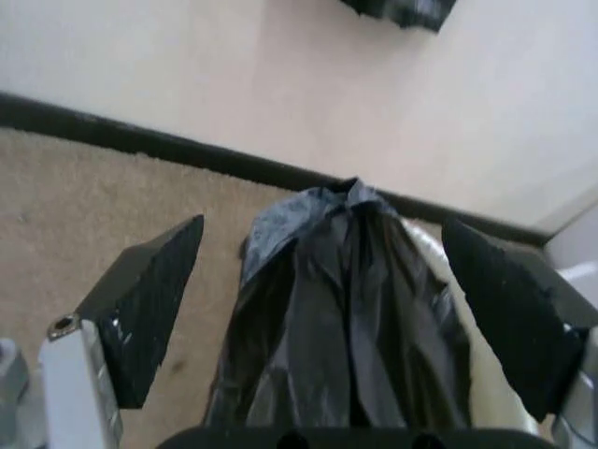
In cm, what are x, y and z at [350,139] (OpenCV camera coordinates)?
(10.8, -13.4, 62.8)

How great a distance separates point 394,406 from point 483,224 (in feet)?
2.62

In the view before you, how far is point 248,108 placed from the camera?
555 mm

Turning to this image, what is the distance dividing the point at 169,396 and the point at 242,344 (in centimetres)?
22.1

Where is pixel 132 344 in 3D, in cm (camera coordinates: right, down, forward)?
(-4.4, 2.3, 7.9)

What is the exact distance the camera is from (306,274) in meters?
0.28

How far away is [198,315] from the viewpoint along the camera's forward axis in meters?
0.49

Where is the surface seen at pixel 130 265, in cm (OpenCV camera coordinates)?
(-4.9, 0.8, 8.8)

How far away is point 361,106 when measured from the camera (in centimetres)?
57.7

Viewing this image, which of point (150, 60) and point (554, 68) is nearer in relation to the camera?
point (150, 60)

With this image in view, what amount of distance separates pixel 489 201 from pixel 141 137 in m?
0.84

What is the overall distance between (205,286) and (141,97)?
0.27m

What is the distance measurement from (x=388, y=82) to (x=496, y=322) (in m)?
0.52

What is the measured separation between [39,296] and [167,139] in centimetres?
27.3

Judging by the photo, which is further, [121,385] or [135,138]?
[135,138]

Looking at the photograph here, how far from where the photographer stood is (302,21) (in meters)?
0.47

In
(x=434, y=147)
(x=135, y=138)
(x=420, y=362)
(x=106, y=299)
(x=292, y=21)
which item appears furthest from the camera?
(x=434, y=147)

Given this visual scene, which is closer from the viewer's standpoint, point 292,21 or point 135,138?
point 292,21

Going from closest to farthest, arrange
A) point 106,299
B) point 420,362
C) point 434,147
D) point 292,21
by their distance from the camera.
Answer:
point 106,299 → point 420,362 → point 292,21 → point 434,147

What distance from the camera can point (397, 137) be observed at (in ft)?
2.09

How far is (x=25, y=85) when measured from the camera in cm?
47.9

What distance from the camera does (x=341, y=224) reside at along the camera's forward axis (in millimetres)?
320

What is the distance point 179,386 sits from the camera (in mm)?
436
